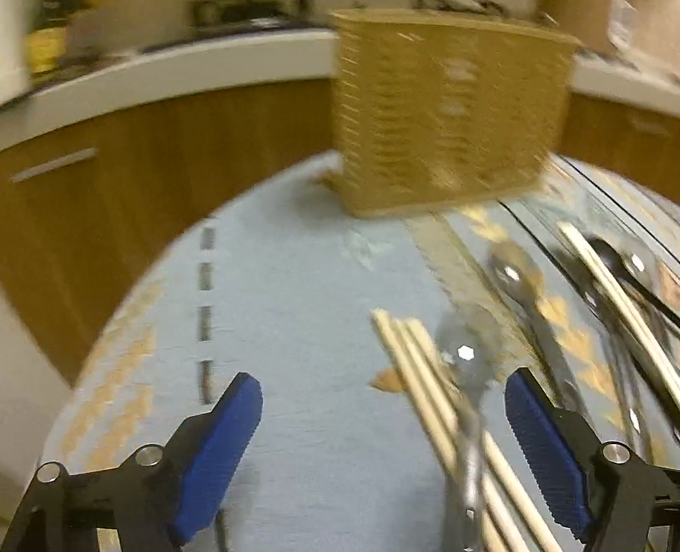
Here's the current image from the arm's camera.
Q1. How much is the distance from point <291, 140> to point <122, 449> in cm?
A1. Approximately 38.7 centimetres

Q2. Depth of point <652, 443> from the viewer in cm?
A2. Approximately 13.6 centimetres

Q3. Point to the tan slotted utensil basket. Don't guess: give skip if it isn't shown.
A3. <447, 113>

